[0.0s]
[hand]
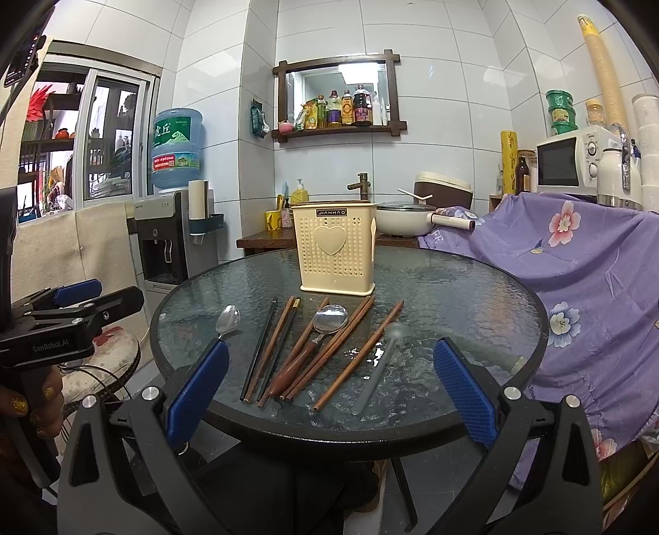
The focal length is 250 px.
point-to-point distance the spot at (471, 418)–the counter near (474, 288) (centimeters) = 43.6
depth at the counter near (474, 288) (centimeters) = 43.6
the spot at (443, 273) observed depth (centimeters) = 54.3
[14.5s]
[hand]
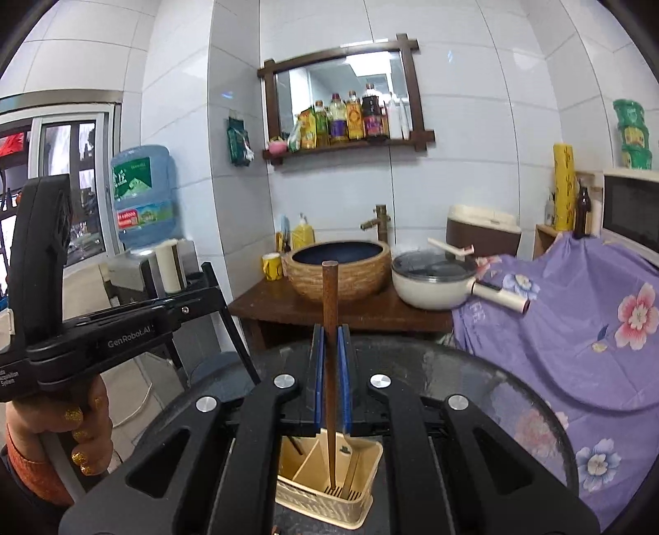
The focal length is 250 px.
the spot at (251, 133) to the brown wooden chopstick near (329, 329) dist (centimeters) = 115.4
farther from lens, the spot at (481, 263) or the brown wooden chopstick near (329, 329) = spot at (481, 263)
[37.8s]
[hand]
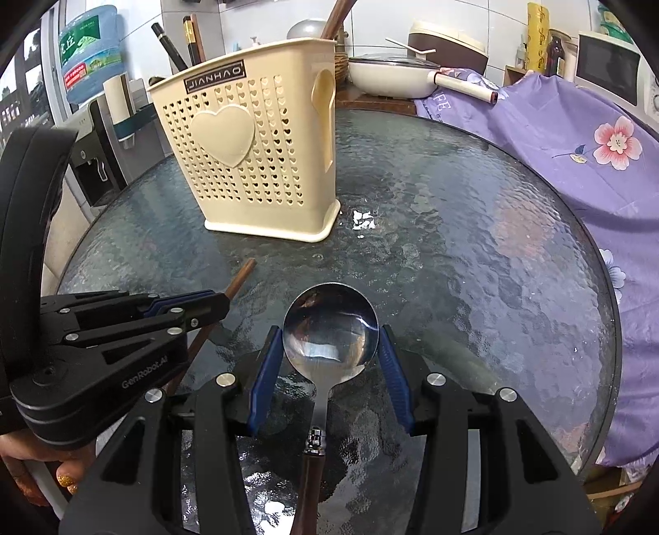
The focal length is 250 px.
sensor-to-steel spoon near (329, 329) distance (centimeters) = 12.0
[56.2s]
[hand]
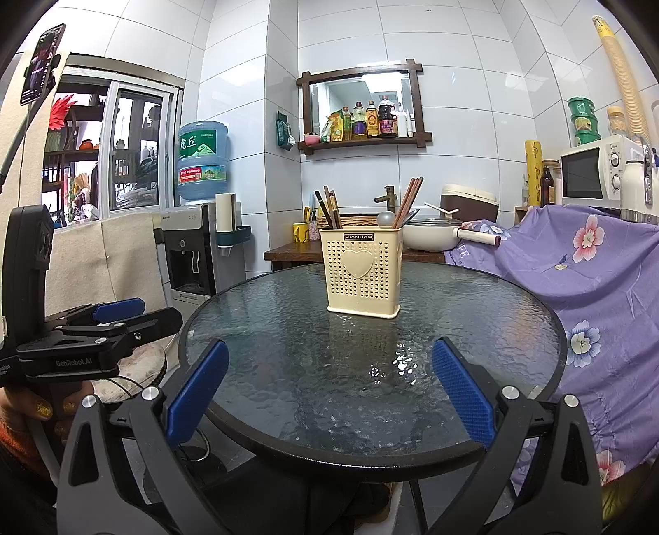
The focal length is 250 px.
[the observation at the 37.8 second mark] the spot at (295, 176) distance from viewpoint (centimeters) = 16.9
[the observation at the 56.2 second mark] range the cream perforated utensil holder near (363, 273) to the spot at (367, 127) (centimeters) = 112.2
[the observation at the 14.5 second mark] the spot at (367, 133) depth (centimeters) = 88.8
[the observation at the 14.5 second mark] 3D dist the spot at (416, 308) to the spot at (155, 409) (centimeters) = 135.9
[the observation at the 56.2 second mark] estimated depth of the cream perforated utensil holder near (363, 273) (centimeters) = 43.3
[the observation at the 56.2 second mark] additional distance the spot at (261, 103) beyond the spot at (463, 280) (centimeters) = 44.5
